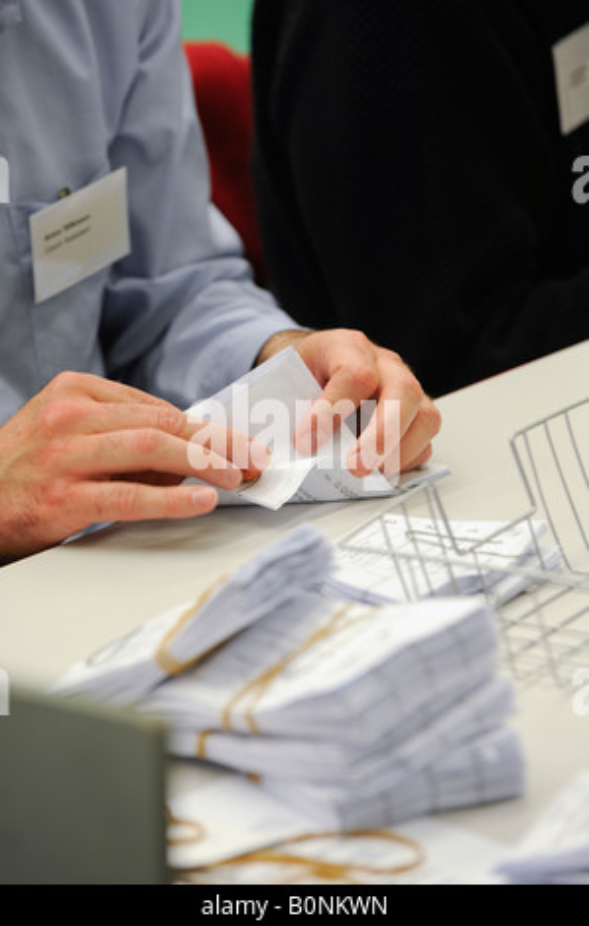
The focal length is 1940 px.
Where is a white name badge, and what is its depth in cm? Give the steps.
Pixel: (79, 235)
Endpoints: (36, 302), (125, 170)
Apparent size = sqrt((125 - 36)^2 + (302 - 170)^2) = 159 px
Actual size: about 9.5 cm
Distance = focal length * actual size / apparent size = 1940 * 9.5 / 159 = 115.9 cm
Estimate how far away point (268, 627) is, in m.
0.731
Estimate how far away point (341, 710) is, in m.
0.679
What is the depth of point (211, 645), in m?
0.727
